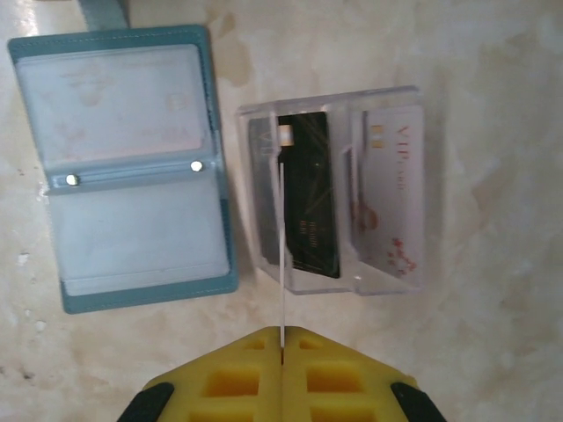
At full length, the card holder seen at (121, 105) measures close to 0.153 meters.
